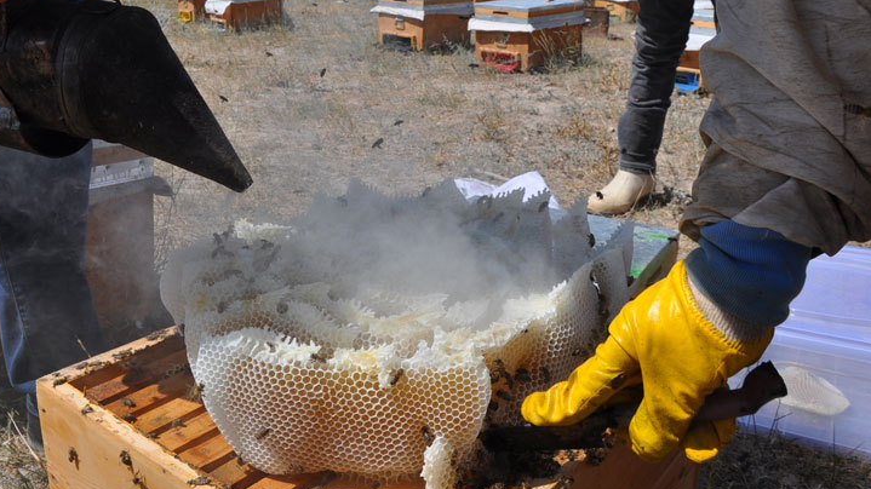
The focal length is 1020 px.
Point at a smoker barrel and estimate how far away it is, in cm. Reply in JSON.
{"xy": [49, 79], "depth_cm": 80.2}
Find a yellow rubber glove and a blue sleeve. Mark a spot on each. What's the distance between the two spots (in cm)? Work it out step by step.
Yellow rubber glove: pixel (663, 372), depth ≈ 73.9 cm
Blue sleeve: pixel (749, 271), depth ≈ 70.9 cm
Offset across the image ≈ 8.9 cm
Depth offset = 73.9 − 70.9 = 3.0 cm
Total distance = √(offset across the image² + depth offset²) = √(8.9² + 3.0²) = 9.4 cm
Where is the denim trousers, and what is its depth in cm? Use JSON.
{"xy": [38, 259], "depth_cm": 118.1}
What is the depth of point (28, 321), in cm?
118.1
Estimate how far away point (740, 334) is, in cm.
71.4
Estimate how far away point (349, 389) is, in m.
0.781
